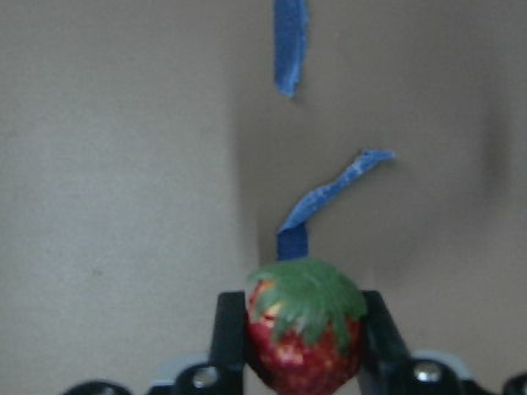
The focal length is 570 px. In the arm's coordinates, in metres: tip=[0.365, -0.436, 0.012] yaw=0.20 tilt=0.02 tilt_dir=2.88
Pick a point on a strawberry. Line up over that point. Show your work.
Strawberry: at (305, 311)
Going straight down, the gripper lands at: (299, 327)
Error right in the image ≈ -0.001 m
Error up in the image ≈ 0.017 m
Image right, in the arm's axes = (cos(yaw), sin(yaw)) = (cos(0.20), sin(0.20)) = (0.980, 0.199)
Image up, in the arm's axes = (-sin(yaw), cos(yaw)) = (-0.199, 0.980)
Move = error right × image right + error up × image up = -0.001 × (0.980, 0.199) + 0.017 × (-0.199, 0.980) = (-0.004, 0.016) m
Target = tip + move = (0.365, -0.436) + (-0.004, 0.016) = (0.361, -0.420) m
Distance to move = √((-0.004)² + 0.016²) = 0.016 m
Lined up to begin with (within 0.02 m)? 0.016 < 0.02, so yes
